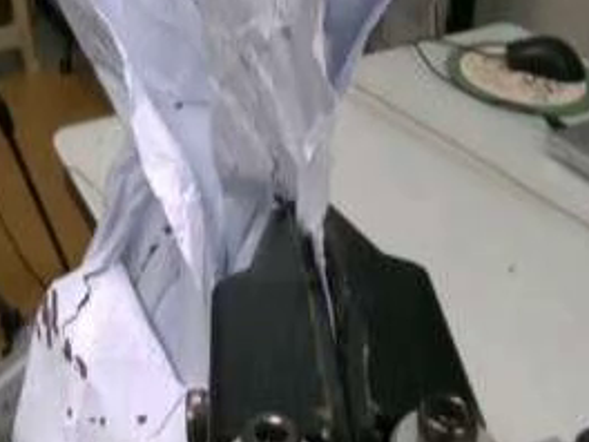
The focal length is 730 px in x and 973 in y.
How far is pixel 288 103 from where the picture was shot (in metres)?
0.138

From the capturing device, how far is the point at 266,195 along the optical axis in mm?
140

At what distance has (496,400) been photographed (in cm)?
59.0

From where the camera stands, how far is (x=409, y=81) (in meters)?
1.056

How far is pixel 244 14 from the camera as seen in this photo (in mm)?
137

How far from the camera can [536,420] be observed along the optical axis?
0.577m

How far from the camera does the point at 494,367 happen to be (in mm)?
621

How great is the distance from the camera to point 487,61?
1118 millimetres

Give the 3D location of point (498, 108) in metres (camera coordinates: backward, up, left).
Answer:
(-1.004, 0.113, -0.272)

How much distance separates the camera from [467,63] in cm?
110.4

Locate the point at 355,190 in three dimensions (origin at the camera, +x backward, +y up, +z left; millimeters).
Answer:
(-819, 24, -66)
